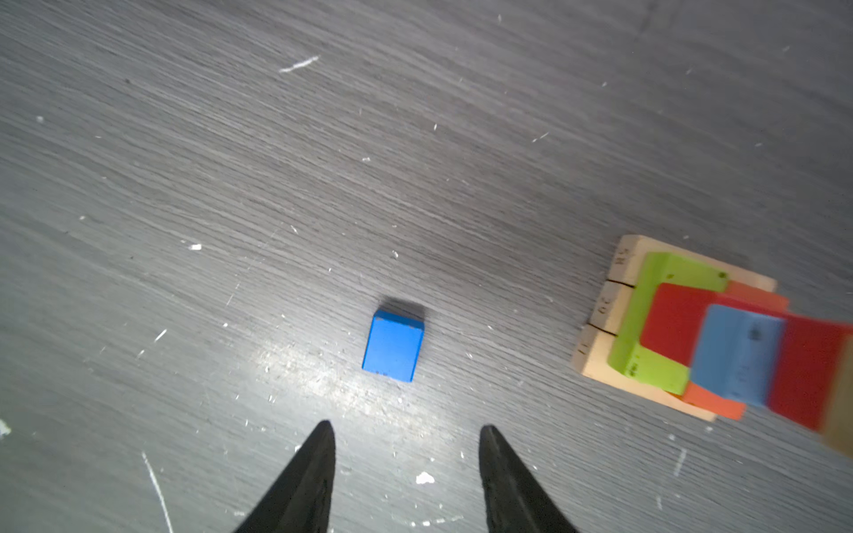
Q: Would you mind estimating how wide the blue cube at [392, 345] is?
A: Around 1.1 in across.
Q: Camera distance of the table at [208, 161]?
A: That's 6.9 in.
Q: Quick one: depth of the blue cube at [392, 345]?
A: Maybe 6.5 in.
